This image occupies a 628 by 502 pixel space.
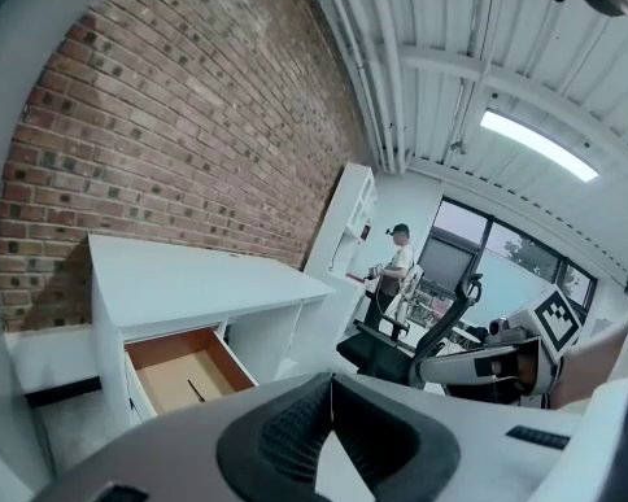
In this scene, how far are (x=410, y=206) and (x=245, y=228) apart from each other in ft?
9.466

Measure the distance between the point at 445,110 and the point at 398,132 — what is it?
0.645m

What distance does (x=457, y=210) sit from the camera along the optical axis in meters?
3.094

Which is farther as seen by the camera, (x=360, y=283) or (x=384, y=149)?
(x=384, y=149)

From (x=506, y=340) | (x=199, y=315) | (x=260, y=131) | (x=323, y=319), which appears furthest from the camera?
(x=323, y=319)

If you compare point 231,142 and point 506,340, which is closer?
point 506,340

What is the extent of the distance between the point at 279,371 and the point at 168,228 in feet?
3.360

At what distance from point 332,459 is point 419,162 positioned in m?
3.965

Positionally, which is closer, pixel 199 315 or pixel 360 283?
pixel 199 315

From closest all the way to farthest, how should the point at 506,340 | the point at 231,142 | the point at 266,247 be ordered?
1. the point at 506,340
2. the point at 231,142
3. the point at 266,247

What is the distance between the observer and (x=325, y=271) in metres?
2.103

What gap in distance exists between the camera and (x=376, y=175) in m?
3.375

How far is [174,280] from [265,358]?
0.834 meters

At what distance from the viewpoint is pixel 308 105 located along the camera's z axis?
135.0 centimetres

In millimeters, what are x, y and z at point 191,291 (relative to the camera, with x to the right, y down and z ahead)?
(-358, 108, 518)

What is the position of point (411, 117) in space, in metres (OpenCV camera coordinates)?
(1.254, -1.831, 2.224)

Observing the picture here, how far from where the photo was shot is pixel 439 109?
188.1 centimetres

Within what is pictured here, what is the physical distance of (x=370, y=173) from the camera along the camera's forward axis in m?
2.084

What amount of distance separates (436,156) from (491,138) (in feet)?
3.477

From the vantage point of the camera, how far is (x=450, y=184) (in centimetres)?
300.0

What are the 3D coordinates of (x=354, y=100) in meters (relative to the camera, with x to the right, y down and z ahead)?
(0.405, -1.645, 1.866)

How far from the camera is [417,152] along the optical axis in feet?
9.877

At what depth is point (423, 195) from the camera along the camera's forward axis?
3125mm
